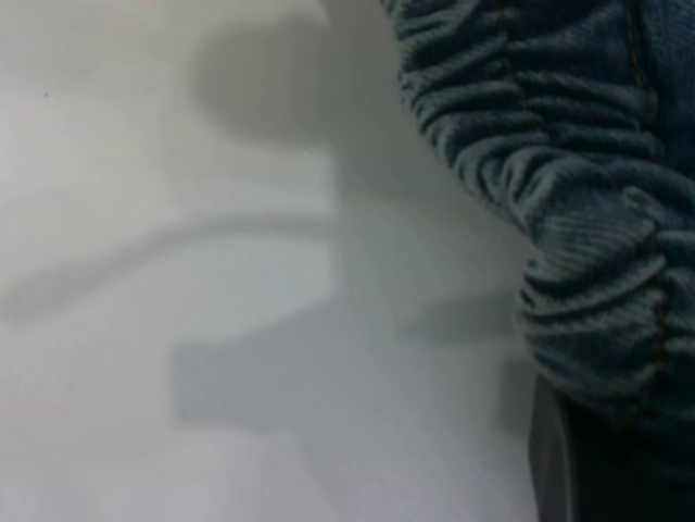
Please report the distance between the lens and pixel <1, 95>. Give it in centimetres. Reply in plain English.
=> Pixel <1, 95> has a depth from the camera of 24.2 cm.
